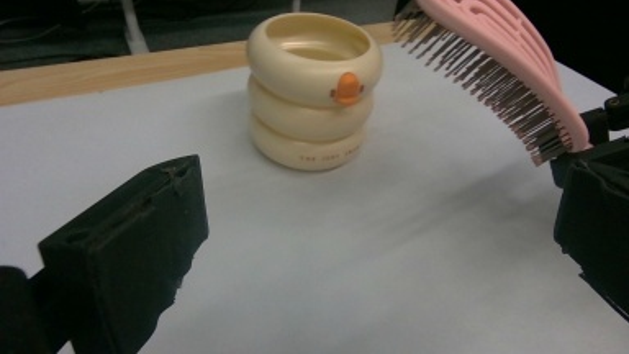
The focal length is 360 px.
how wide the cup is?
[1] 0.094 metres [2] 0.043 metres
=> [1] 0.094 metres
How far away from the viewer does the cup sit?
[1] 1.138 metres [2] 2.474 metres [3] 0.241 metres [4] 0.523 metres
=> [3] 0.241 metres
Depth to the brush, please.
[1] 0.164 metres [2] 0.243 metres [3] 0.111 metres
=> [1] 0.164 metres
Distance between the cup at pixel column 313, row 94 and the brush at pixel column 493, row 51 please
[1] 0.204 metres [2] 0.069 metres [3] 0.119 metres
=> [3] 0.119 metres
